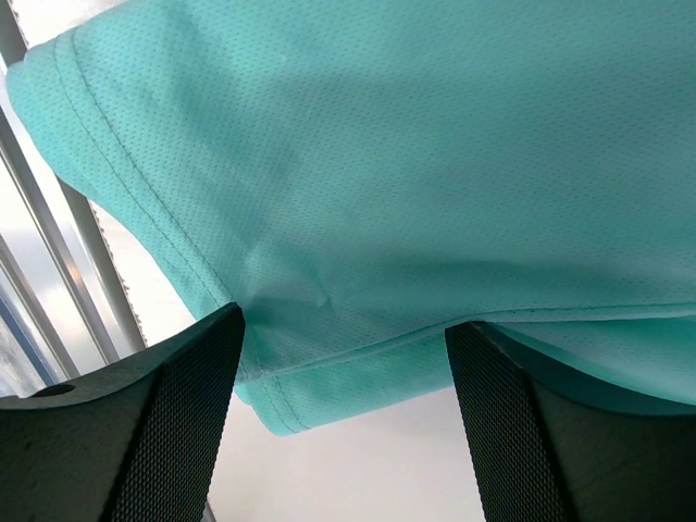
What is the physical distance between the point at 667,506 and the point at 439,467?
0.169 metres

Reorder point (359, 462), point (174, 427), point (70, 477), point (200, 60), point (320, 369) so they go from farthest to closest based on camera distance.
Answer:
point (359, 462)
point (320, 369)
point (200, 60)
point (174, 427)
point (70, 477)

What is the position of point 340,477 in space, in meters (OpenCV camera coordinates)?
(-0.005, 0.117, 0.229)

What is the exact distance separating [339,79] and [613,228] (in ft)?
0.289

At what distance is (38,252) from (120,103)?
9.6cm

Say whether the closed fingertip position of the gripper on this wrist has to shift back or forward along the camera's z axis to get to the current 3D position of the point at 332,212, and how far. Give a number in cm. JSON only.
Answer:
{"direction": "back", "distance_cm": 2.0}

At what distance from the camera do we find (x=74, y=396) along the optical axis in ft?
0.225

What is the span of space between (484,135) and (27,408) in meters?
0.110

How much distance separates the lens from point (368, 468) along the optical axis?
0.218 meters

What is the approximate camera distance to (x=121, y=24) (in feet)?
0.351

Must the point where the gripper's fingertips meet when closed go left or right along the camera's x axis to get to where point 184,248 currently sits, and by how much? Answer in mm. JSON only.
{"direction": "left", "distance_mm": 49}

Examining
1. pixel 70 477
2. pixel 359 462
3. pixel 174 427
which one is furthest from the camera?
pixel 359 462

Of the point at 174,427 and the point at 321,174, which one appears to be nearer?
the point at 174,427

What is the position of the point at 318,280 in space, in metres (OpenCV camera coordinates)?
(-0.010, 0.006, 0.142)

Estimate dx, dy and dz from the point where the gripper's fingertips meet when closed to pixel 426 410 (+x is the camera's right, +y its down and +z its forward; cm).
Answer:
(3.6, 4.6, 3.2)

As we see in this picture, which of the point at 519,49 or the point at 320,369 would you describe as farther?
the point at 320,369

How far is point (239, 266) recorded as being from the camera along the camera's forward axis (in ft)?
0.456

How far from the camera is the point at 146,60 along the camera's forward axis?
110 millimetres

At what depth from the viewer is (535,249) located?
0.420ft

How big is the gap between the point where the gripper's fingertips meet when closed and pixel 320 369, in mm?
27

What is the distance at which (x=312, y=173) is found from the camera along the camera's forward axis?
12.4 centimetres

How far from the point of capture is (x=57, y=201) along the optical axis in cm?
15.7

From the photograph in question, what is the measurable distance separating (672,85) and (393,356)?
4.41 inches

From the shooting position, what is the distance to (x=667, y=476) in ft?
0.164

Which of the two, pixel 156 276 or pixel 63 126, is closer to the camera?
pixel 63 126

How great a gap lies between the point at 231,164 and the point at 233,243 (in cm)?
2.5

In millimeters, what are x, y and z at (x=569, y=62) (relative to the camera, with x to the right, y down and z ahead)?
(53, -48, 102)
